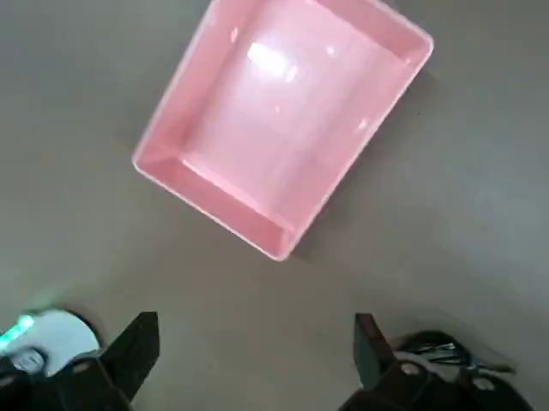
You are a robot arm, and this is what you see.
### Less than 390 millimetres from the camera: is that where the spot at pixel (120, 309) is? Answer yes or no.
No

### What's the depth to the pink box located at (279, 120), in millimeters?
The camera is 495 millimetres from the pink box located at (279, 120).

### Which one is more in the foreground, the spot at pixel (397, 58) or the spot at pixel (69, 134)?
The closer one is the spot at pixel (397, 58).

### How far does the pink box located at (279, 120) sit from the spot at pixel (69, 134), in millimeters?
Close to 348 millimetres.

